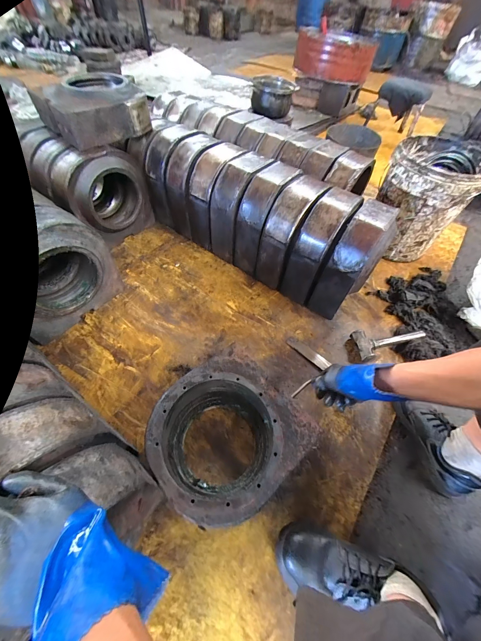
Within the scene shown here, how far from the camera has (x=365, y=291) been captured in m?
0.926

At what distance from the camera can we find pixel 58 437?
0.353 metres

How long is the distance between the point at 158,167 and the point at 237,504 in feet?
3.279

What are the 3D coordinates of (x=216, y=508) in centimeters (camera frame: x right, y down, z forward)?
(-4.2, 32.9, 44.3)

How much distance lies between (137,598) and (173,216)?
102.5cm

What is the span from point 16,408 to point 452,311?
1.162 m

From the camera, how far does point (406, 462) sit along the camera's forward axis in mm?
612

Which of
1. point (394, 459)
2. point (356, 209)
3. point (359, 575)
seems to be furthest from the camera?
point (356, 209)

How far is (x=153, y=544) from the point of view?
495mm

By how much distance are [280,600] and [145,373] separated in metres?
0.549

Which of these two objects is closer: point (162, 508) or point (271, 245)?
point (162, 508)

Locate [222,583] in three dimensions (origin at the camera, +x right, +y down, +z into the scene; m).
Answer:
(-0.033, 0.489, 0.470)

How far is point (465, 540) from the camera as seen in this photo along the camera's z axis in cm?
52.8

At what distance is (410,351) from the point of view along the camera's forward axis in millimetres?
758

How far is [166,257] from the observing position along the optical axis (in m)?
0.960

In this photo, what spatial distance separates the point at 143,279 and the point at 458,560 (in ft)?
3.522

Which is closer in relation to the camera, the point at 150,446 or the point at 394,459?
the point at 150,446

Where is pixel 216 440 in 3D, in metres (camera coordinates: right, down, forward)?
(-0.059, 0.291, 0.612)

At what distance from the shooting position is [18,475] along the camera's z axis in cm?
28.8

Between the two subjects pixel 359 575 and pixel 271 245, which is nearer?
pixel 359 575

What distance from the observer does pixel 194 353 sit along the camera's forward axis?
742mm

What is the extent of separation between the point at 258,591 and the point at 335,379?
41.6 centimetres

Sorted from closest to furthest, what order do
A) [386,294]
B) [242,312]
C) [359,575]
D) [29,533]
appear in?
[29,533], [359,575], [242,312], [386,294]
